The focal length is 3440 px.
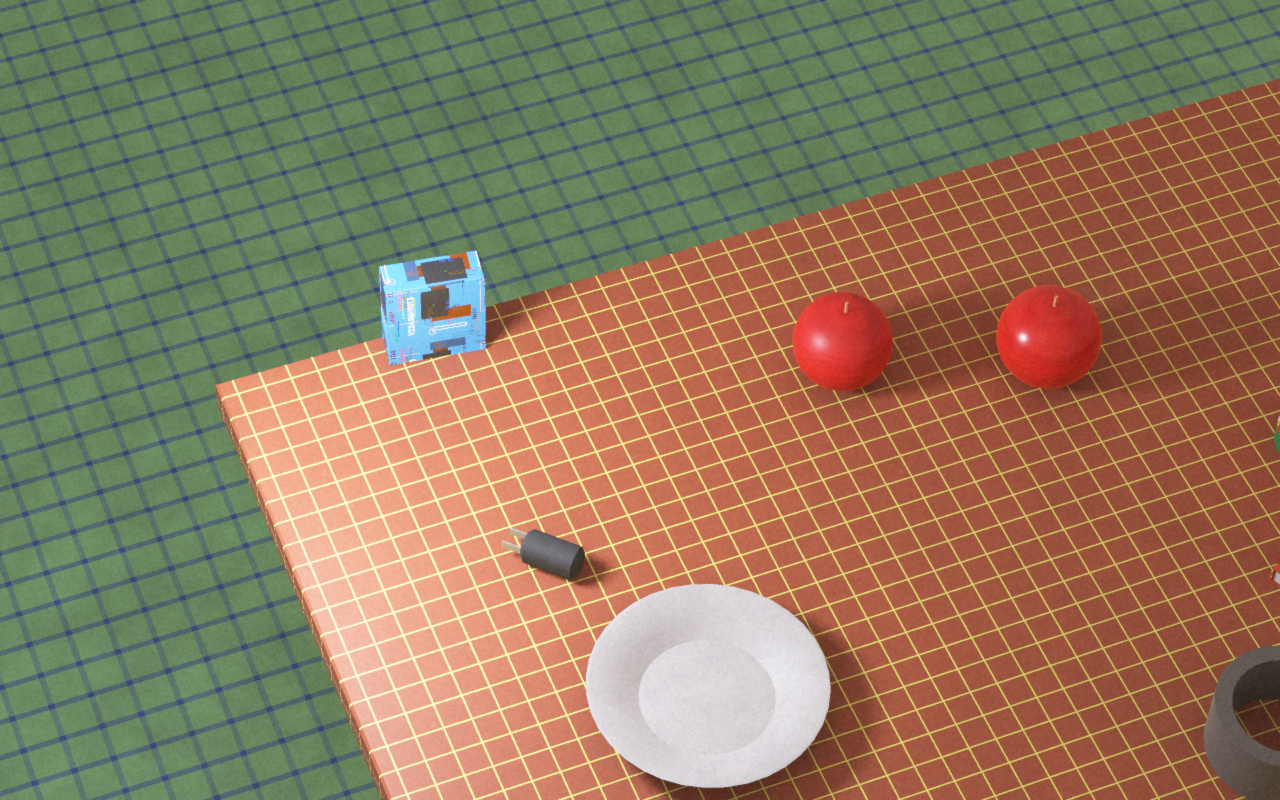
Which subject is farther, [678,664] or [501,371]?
[501,371]

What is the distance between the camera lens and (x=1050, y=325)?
250.9cm

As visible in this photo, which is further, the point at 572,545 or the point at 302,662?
the point at 302,662

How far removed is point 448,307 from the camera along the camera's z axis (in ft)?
8.275

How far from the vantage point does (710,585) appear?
2.415m

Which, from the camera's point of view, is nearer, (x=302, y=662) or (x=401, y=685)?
(x=401, y=685)

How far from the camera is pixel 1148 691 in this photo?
7.851 feet

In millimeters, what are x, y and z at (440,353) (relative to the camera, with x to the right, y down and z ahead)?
(-149, -35, 2561)

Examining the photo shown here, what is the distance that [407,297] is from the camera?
8.210ft

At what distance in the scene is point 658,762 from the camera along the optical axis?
2.328 metres

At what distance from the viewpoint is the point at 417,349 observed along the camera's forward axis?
2551mm

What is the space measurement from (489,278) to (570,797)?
1490 mm

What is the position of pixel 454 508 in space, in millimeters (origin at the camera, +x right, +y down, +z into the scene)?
(-134, 78, 2477)

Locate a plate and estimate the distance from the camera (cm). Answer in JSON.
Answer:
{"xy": [708, 685], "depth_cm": 238.2}

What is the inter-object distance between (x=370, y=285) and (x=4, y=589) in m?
0.542

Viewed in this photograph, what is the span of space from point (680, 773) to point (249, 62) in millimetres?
1816

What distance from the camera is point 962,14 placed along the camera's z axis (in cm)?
403.1

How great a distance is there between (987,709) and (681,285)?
0.436 m
